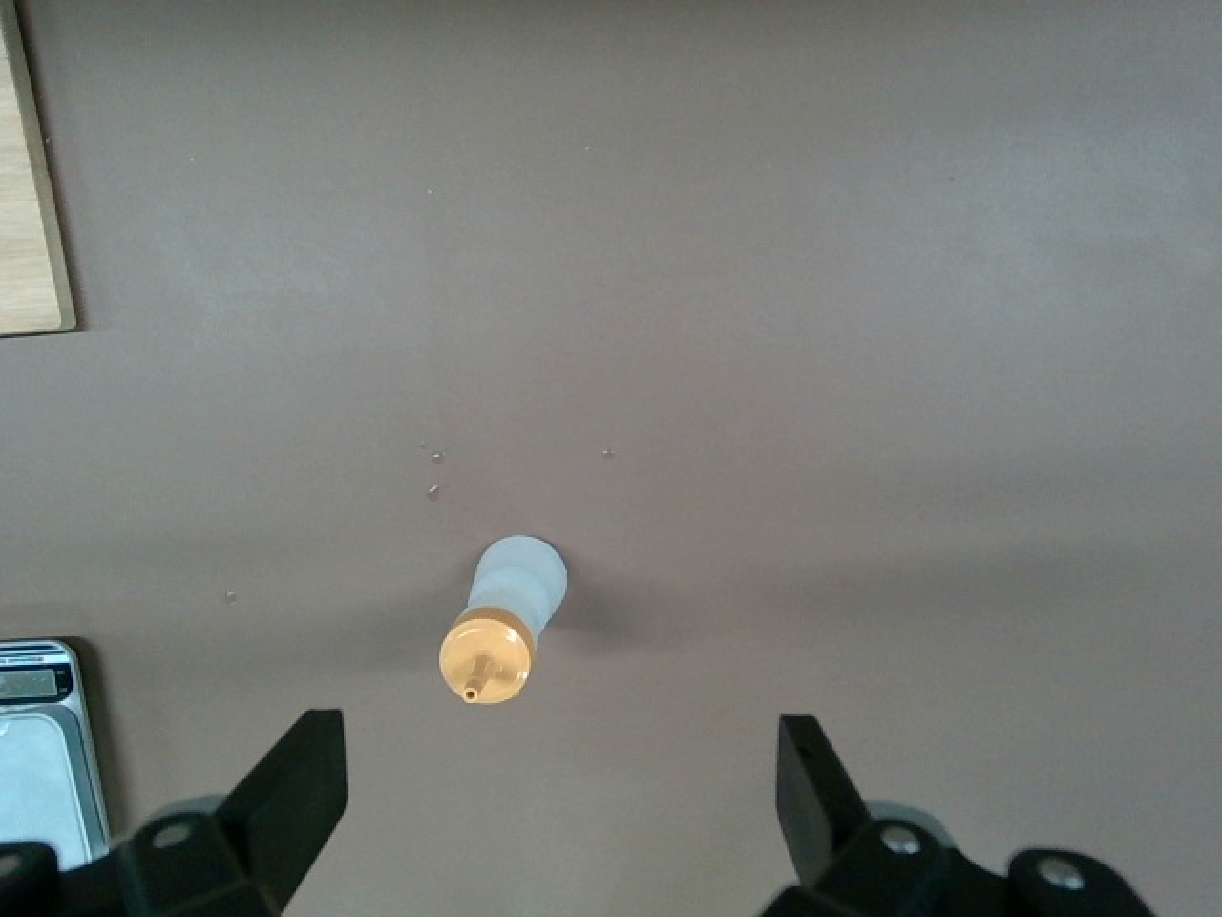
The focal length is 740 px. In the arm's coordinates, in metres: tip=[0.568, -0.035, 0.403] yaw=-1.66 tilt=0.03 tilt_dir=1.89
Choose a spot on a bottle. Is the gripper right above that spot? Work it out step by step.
Bottle: pixel (520, 587)
Going straight down, the gripper lands at: (611, 471)
Error right in the picture: about -0.058 m
Error up in the picture: about -0.064 m
Picture right, in the arm's axes = (cos(yaw), sin(yaw)) = (cos(-1.66), sin(-1.66)) = (-0.089, -0.996)
Picture up, in the arm's axes = (-sin(yaw), cos(yaw)) = (0.996, -0.089)
Move = error right * picture right + error up * picture up = -0.058 * (-0.089, -0.996) + (-0.064) * (0.996, -0.089) = (-0.059, 0.063) m
Target = tip + move = (0.568, -0.035) + (-0.059, 0.063) = (0.509, 0.028) m
Length of the move = sqrt((-0.059)^2 + 0.063^2) = 0.086 m
Lined up (within 0.02 m)? 0.086 >= 0.02, so no
